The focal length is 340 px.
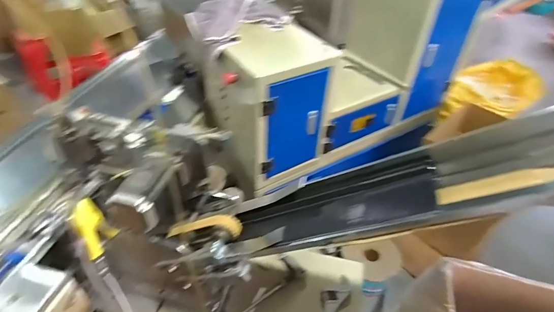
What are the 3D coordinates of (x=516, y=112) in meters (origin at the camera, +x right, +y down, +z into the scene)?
(1.064, -0.193, 1.522)

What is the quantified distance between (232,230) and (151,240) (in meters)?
0.175

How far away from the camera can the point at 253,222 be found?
0.764 meters

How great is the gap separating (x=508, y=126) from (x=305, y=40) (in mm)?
671

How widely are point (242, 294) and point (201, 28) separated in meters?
0.807

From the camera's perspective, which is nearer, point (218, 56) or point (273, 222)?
point (273, 222)

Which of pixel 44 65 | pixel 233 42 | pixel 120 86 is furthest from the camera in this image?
pixel 44 65

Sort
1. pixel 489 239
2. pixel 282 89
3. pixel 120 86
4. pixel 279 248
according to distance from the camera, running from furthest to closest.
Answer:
pixel 489 239, pixel 120 86, pixel 282 89, pixel 279 248

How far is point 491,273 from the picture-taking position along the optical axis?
669 millimetres

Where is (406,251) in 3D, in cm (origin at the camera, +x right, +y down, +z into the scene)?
(61.1, 45.1, 161.2)

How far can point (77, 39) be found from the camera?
2.433 metres

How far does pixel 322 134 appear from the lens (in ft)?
3.847

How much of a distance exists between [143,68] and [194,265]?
36.31 inches

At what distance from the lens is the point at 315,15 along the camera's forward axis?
1.264m

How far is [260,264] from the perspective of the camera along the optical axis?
901mm

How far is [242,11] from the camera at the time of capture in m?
1.155

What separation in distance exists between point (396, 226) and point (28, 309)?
761 mm

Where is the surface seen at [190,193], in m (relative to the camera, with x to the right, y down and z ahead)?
(-0.232, 0.101, 0.917)

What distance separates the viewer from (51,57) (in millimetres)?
2261

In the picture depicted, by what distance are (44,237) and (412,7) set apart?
4.195ft

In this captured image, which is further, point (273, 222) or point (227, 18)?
point (227, 18)

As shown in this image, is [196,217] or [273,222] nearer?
[273,222]

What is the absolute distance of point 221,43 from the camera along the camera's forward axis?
0.994m
